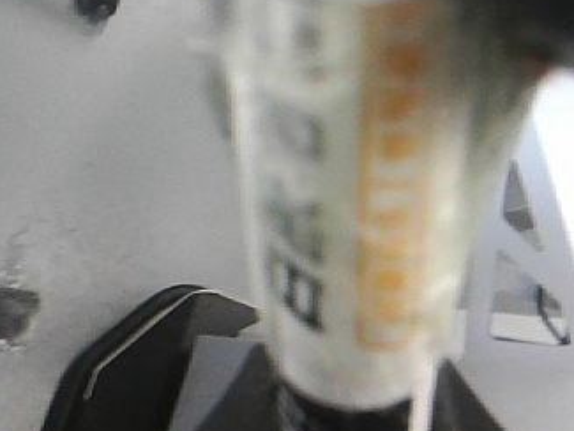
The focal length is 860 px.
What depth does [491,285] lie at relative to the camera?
0.543 m

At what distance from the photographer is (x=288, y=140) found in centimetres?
7.4

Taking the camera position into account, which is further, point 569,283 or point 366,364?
point 569,283

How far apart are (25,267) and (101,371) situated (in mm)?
172

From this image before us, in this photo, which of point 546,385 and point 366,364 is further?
point 546,385

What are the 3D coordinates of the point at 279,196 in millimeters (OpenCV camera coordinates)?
(-1, -2, 79)

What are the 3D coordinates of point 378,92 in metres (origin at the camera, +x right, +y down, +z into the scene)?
(0.007, -0.010, 0.068)

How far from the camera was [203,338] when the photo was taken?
2.991 ft

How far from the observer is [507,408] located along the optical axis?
55.5 centimetres

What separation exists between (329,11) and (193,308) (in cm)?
93.0

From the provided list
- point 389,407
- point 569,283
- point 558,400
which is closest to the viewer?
point 389,407

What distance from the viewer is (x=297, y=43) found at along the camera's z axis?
67mm

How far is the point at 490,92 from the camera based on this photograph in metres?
0.071

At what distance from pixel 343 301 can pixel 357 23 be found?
28 millimetres

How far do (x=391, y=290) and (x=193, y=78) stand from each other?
3.734ft

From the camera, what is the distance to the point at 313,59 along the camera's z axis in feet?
0.221

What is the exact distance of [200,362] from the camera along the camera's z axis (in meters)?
0.893

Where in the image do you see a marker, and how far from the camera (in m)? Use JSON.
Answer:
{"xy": [343, 278], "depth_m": 0.080}
